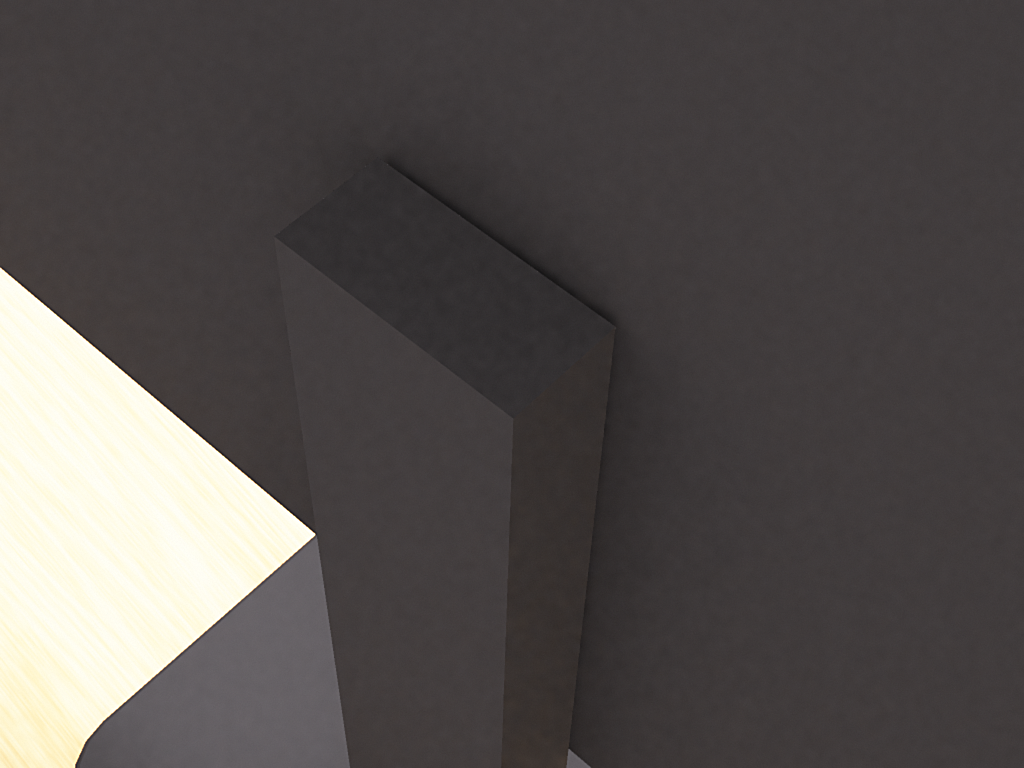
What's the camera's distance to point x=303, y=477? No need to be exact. Looks like 44 cm.
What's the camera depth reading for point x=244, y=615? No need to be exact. 55 cm, roughly.
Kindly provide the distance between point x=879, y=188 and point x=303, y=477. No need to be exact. I'd say 25 cm.
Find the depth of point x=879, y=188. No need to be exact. The camera is 22 cm from point x=879, y=188.
